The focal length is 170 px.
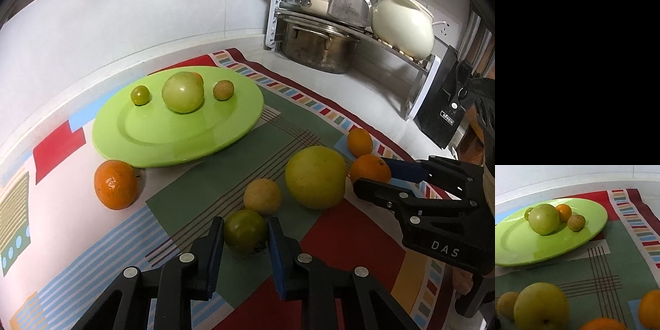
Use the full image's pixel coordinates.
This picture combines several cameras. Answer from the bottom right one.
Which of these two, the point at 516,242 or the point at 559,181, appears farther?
the point at 559,181

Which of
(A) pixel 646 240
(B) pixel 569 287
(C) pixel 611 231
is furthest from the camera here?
(C) pixel 611 231

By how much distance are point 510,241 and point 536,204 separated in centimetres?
12.6

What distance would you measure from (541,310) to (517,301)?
0.025 meters

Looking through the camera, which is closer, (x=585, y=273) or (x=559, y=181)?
(x=585, y=273)

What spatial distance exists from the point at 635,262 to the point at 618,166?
0.287m

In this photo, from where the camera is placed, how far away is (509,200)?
1.291 ft

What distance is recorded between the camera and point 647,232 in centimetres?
25.6

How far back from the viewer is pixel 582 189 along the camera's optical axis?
39.7 centimetres

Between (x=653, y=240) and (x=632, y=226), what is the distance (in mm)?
48

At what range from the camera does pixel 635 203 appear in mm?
349

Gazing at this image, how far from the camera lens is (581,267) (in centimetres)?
20.8

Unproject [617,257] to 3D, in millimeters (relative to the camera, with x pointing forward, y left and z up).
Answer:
(213, -51, -12)

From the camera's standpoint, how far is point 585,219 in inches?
10.37

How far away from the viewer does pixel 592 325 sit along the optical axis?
10.5 cm

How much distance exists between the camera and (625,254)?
21.7 centimetres

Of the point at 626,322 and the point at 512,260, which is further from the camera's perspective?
the point at 512,260

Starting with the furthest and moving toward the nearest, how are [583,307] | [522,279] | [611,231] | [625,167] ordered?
[625,167] > [611,231] > [522,279] > [583,307]

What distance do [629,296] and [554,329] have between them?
0.085 m

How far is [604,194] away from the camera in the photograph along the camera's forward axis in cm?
37.7

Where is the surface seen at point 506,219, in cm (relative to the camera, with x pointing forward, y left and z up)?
(34.3, 15.1, 6.6)

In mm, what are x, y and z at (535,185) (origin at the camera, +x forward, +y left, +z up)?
(395, 106, 155)

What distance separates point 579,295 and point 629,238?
0.122 m
